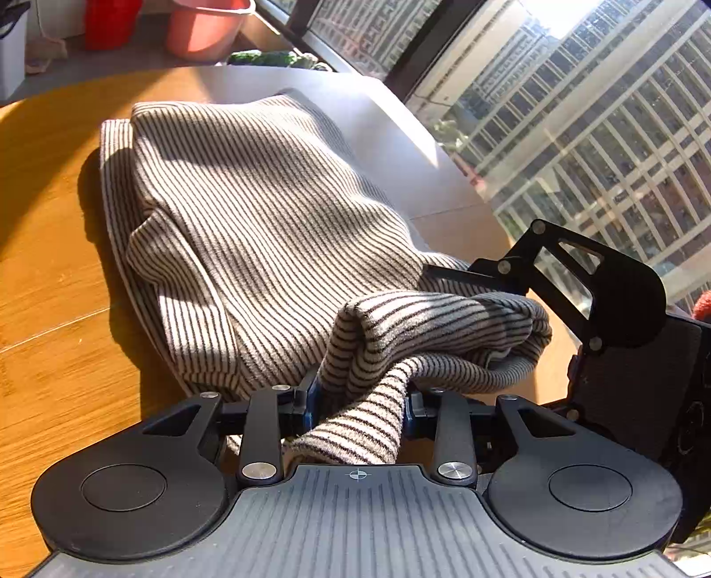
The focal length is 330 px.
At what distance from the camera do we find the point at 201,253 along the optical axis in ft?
0.460

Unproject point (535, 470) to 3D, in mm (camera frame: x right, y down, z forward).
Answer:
(39, 38, 58)

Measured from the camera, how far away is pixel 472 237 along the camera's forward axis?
1.030 feet

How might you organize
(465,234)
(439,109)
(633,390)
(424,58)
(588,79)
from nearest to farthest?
(633,390)
(465,234)
(588,79)
(424,58)
(439,109)

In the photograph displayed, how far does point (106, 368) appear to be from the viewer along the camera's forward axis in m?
0.126

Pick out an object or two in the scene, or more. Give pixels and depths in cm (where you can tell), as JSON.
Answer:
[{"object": "big window", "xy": [577, 133]}, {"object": "pink bucket", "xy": [205, 26], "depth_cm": 92.7}, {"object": "round wooden table", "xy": [53, 266]}, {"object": "red bucket", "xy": [111, 22]}]

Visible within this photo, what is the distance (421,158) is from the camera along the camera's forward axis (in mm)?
345

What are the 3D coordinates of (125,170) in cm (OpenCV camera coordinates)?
(-14.0, -7.7, 15.7)

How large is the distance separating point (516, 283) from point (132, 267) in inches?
7.99

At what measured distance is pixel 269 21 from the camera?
1150mm

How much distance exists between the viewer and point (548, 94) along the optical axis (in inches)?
26.60

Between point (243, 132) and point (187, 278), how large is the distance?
92mm

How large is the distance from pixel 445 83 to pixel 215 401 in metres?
1.089

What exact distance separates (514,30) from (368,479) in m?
1.068

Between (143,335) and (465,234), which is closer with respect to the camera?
(143,335)

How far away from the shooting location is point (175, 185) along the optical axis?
0.145 m

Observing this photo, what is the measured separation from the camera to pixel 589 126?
2.091 feet

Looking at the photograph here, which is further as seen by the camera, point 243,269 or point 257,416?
point 243,269
